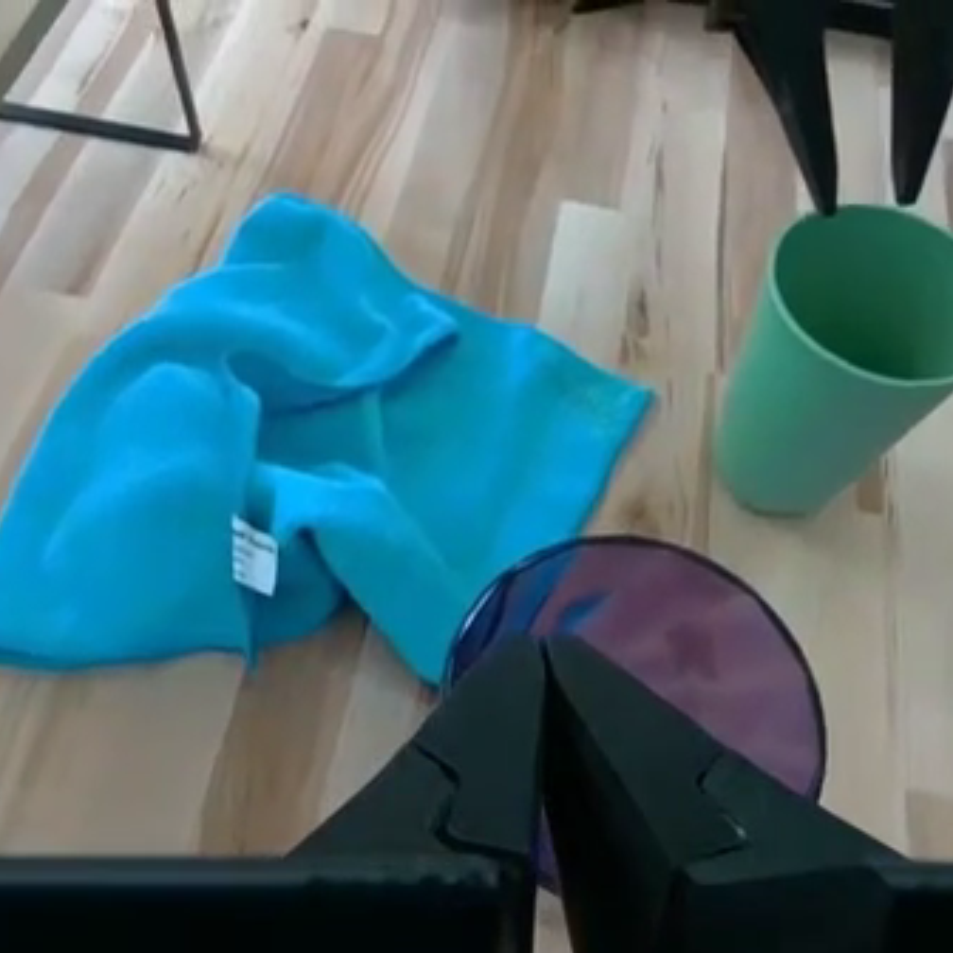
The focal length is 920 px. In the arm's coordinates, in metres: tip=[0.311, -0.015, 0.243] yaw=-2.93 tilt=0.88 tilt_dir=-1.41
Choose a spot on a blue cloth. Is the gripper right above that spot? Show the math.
Blue cloth: pixel (313, 401)
Going straight down, the gripper lands at: (457, 931)
Offset right in the image ≈ -0.066 m
Offset up in the image ≈ 0.213 m
Image right, in the arm's axes = (cos(yaw), sin(yaw)) = (cos(-2.93), sin(-2.93)) = (-0.978, -0.210)
Image up, in the arm's axes = (-sin(yaw), cos(yaw)) = (0.210, -0.978)
Move = offset right × image right + offset up × image up = -0.066 × (-0.978, -0.210) + 0.213 × (0.210, -0.978) = (0.109, -0.194) m
New position = tip + move = (0.311, -0.015) + (0.109, -0.194) = (0.420, -0.209) m
Distance to move = √(0.109² + (-0.194)²) = 0.223 m
Lined up (within 0.02 m)? 0.223 ≥ 0.02, so no
